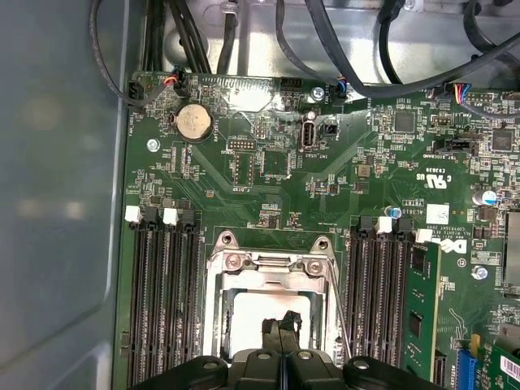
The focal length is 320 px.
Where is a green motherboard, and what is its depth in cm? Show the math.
Pixel: (286, 176)
Edge pixels: (122, 231), (509, 231)
Size in pixels = 509 - 122 = 387 px
Physical size ≈ 22.8 cm
Depth = focal length × physical size / size in pixels = 320 × 22.8 / 387 = 18.9 cm
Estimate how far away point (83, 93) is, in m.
0.149
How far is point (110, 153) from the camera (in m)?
0.179
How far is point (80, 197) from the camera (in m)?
0.151
